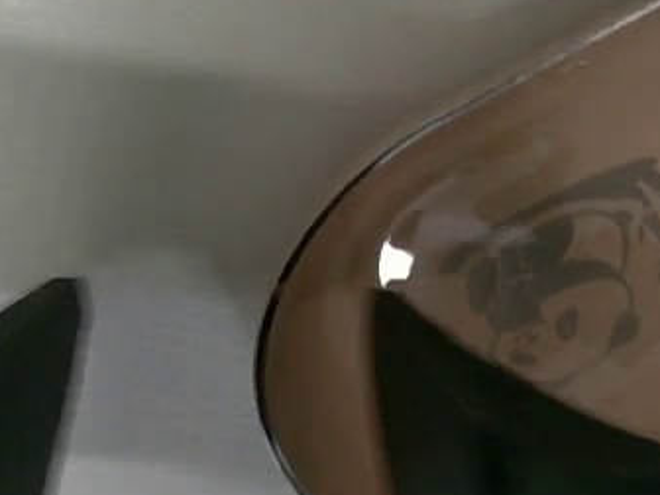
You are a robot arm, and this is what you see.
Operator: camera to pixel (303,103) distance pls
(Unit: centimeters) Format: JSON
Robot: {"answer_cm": 14.5}
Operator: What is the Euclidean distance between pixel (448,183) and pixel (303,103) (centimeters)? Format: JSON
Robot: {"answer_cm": 3.5}
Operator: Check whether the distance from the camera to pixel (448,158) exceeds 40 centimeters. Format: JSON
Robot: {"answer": false}
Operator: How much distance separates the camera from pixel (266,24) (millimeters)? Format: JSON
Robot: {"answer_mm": 136}
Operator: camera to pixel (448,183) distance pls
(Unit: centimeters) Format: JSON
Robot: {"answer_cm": 15.9}
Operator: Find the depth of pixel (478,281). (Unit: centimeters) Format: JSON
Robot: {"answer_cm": 17.2}
